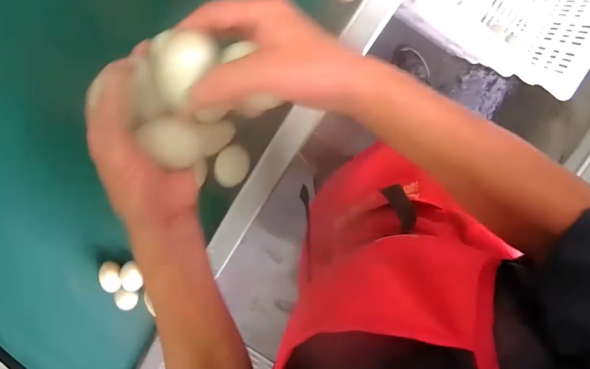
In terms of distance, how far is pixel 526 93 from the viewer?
4.035 ft

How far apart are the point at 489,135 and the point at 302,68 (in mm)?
154

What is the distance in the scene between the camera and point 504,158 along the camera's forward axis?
0.275 metres

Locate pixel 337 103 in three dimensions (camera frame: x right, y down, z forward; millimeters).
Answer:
(30, -58, 277)

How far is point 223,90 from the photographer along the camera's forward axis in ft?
0.884

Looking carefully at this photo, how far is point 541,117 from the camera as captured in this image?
1.236 meters

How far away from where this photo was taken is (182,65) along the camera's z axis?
0.260 metres

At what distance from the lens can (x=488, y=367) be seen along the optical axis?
203 mm

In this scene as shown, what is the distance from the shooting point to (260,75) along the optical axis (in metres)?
0.266

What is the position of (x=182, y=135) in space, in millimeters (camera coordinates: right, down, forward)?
(-90, -37, 307)

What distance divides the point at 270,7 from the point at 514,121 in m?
1.319

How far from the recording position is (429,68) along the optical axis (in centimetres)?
123.5

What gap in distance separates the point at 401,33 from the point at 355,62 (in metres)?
1.022

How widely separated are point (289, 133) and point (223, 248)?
0.690 feet

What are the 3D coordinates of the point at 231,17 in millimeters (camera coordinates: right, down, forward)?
(-49, -120, 268)

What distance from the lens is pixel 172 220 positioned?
30.7cm
